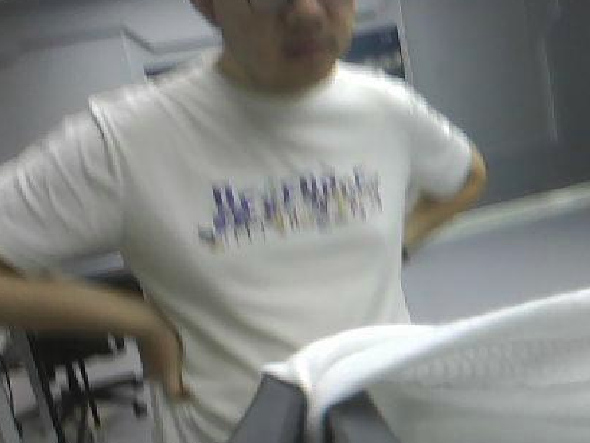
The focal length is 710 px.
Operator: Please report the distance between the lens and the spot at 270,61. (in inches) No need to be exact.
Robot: 28 in
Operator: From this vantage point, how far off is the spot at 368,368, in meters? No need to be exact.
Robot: 0.11 m
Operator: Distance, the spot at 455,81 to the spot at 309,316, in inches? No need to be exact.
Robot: 183 in
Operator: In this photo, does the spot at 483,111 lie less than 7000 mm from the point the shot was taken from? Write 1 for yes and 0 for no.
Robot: 1
